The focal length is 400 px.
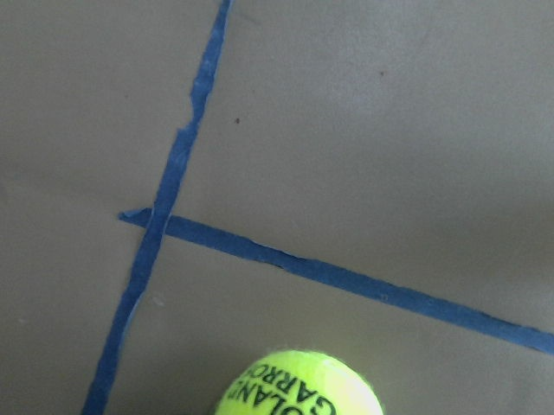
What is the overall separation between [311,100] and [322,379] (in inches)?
4.92

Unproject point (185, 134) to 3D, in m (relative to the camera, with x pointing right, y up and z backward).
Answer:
(-0.045, 0.035, -0.194)

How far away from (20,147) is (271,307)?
0.144 meters

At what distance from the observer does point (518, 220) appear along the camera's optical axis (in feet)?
0.637

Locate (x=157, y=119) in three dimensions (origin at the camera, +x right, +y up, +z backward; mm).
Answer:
(-58, 42, -194)

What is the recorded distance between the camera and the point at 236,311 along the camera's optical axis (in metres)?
0.191

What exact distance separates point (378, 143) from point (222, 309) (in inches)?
4.35

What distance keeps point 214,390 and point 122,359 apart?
46mm

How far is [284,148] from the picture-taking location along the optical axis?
0.638ft

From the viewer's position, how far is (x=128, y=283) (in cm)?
19.1

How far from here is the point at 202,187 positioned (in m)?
0.193

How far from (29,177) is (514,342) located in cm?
24.7

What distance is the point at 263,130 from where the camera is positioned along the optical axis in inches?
7.66

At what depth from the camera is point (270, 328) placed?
19.1 cm

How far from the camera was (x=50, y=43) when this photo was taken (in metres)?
0.195

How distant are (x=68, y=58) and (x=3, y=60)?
0.032 metres

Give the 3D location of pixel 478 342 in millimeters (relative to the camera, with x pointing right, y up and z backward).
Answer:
(96, -66, -192)

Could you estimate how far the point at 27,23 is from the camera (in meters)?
0.196
